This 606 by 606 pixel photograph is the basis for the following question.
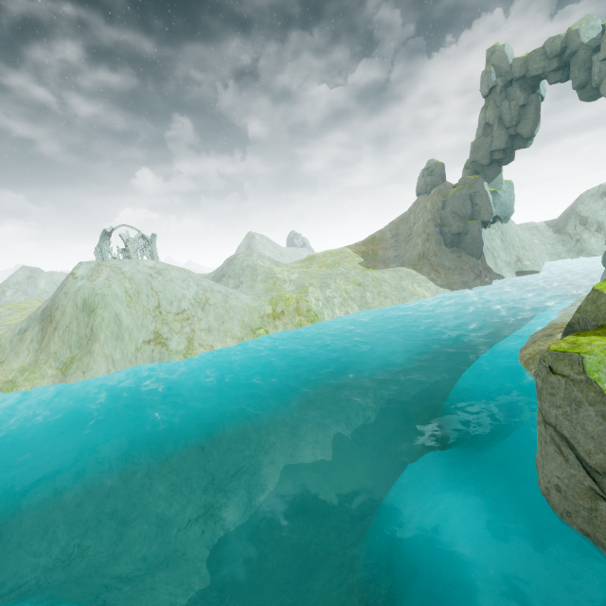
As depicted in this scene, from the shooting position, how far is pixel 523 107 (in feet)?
128

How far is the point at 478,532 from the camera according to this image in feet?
27.3

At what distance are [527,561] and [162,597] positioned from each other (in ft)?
46.9

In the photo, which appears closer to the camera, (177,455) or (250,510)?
(250,510)

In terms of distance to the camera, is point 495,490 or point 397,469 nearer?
point 495,490

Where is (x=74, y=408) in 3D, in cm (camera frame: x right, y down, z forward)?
(-1603, 740, 2123)

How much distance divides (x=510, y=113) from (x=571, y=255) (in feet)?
99.3

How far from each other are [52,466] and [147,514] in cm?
628

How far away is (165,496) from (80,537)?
166 inches

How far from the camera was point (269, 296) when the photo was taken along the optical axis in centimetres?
3209

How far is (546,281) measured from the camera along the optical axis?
42500mm

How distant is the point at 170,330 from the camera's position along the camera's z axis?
25797 mm

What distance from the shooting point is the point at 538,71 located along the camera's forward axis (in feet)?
119

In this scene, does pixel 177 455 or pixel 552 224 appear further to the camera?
pixel 552 224

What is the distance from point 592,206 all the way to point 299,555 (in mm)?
76145

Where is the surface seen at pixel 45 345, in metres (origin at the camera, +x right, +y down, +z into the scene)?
(-20.64, 3.38, 24.33)

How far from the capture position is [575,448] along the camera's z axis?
22.7 feet

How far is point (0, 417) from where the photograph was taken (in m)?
20.1

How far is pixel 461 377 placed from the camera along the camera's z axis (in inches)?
800

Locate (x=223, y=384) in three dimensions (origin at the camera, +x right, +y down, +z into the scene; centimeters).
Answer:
(-611, 633, 2342)

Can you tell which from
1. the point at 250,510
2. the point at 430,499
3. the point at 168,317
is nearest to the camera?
the point at 430,499

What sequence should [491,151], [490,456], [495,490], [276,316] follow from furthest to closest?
[491,151]
[276,316]
[490,456]
[495,490]

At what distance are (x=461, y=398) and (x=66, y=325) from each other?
29.3 m
